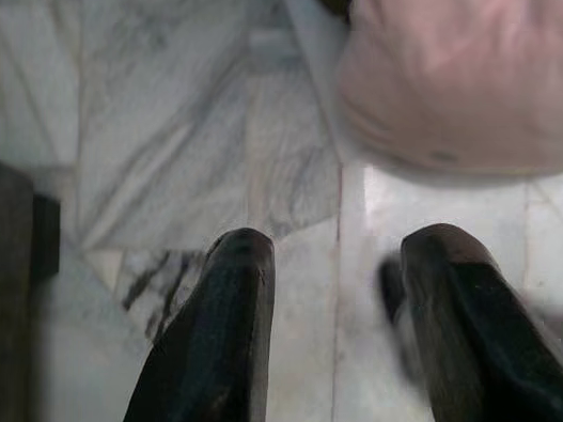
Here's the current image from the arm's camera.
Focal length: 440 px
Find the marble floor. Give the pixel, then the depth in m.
(177, 123), 0.694m
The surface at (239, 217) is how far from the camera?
About 0.664m
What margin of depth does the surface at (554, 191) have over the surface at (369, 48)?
About 0.207m
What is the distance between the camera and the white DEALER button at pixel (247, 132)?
Can't see any white DEALER button
